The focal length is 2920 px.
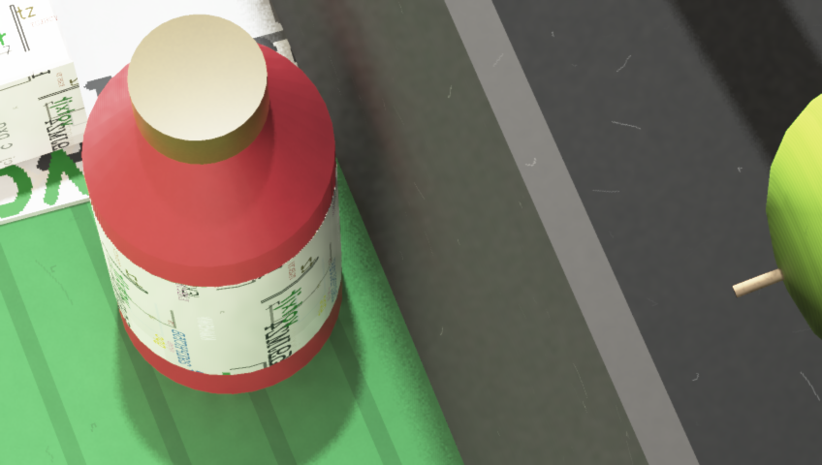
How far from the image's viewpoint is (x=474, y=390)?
664 millimetres

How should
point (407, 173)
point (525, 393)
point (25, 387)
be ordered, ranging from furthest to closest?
point (25, 387), point (407, 173), point (525, 393)

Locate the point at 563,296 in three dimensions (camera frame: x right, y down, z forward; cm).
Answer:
(2.7, 1.1, 51.8)

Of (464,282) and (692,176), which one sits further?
(692,176)

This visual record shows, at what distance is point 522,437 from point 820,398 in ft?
0.443

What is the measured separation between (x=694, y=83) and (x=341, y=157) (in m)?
0.095

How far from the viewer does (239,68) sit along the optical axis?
2.060 feet

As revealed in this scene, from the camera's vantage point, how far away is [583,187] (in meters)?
0.751

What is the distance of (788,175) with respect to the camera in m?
0.570

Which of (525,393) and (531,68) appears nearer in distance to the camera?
(525,393)

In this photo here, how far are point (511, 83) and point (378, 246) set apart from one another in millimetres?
219

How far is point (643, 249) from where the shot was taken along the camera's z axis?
2.442 ft

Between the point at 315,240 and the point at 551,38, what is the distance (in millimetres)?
122

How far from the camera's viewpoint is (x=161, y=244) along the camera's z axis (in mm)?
651

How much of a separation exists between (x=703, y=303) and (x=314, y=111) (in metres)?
0.132

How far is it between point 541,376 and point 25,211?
0.729 feet

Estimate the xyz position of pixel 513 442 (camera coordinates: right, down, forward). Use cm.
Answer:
(2.2, 4.6, 63.5)

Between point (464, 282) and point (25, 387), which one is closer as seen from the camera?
point (464, 282)

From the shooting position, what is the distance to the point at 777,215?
1.882ft

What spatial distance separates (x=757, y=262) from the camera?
743 mm

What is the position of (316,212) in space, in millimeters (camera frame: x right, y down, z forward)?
(-21, -4, 660)

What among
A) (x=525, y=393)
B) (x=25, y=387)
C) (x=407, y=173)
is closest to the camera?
(x=525, y=393)

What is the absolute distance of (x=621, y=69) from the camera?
0.763 m
